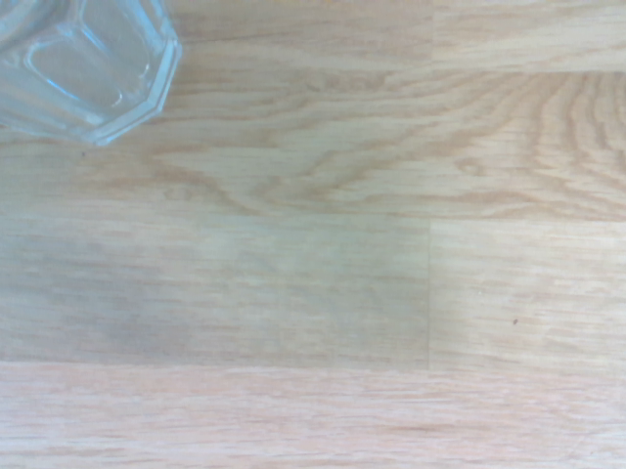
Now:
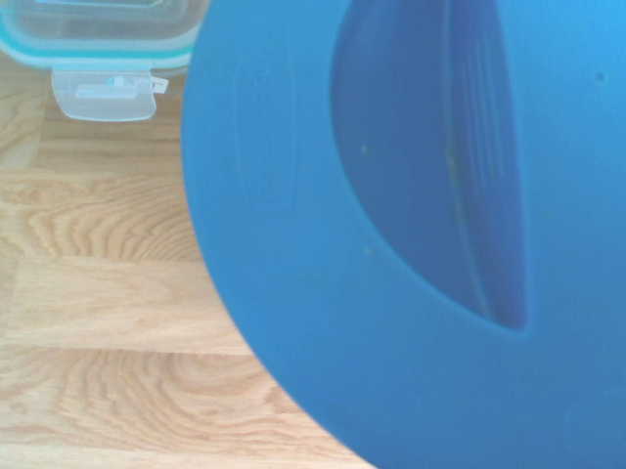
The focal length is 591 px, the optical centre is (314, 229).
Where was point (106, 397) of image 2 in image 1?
[606, 145]
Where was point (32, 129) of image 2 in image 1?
out of view
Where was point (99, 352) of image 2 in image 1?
[585, 77]
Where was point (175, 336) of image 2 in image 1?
out of view
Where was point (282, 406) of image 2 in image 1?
out of view
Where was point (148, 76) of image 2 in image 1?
out of view
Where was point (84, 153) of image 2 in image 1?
out of view
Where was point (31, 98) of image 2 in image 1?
out of view
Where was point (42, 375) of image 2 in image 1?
[500, 116]
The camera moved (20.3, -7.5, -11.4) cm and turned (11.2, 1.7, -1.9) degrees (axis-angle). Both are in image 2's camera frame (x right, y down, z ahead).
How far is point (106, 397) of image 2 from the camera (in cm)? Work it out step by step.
In image 1: (606, 145)
Lens distortion: small
Corrected for the turn = (606, 145) rotated by (-11.2, -1.7, 1.9) degrees = (583, 271)
Disparity in x = 583 - 106 = 477 px
Pixels from centre = 583 - 314 = 269 px
Depth = (focal length * move right - pixels from centre * move ahead) / disparity = (591 * 20.3 - 269 * (-11.4)) / 477 = (11997.3 - (-3066.6)) / 477 = 15063.9 / 477 = 31.6 cm
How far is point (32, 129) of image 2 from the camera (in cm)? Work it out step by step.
In image 1: out of view, so can't triangulate
Estimated depth: about 35.7 cm
